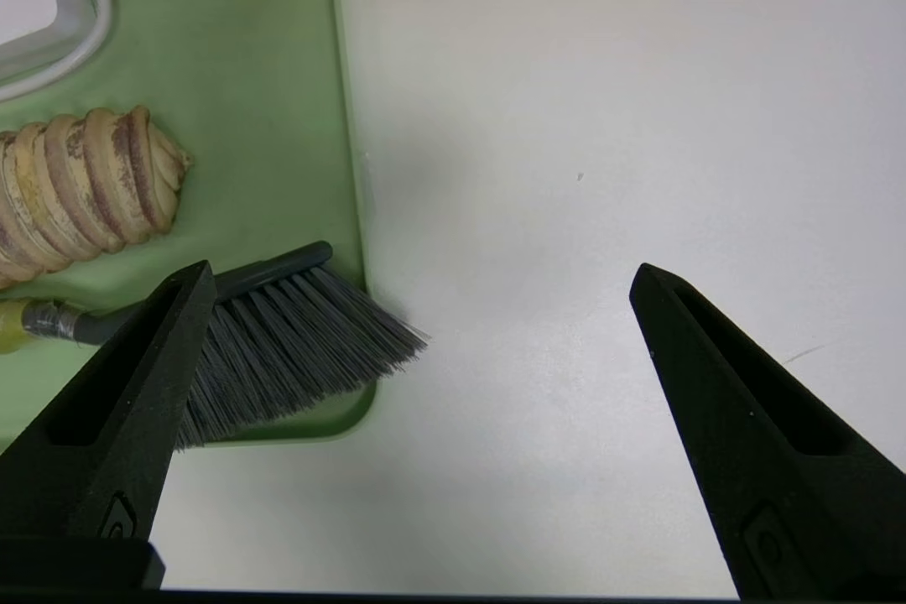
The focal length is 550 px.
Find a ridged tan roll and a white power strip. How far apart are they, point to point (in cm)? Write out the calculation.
Ridged tan roll: pixel (39, 198), depth ≈ 24.8 cm
White power strip: pixel (2, 36), depth ≈ 24.6 cm
Offset in the image plane ≈ 7.5 cm
Depth offset = 24.8 - 24.6 = 0.2 cm
Total distance = √(offset in the image plane² + depth offset²) = √(7.5² + 0.2²) = 7.5 cm
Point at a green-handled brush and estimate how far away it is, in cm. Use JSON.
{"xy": [304, 341], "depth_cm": 24.0}
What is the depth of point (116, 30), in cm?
27.0
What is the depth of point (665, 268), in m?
0.257
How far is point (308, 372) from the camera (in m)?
0.239
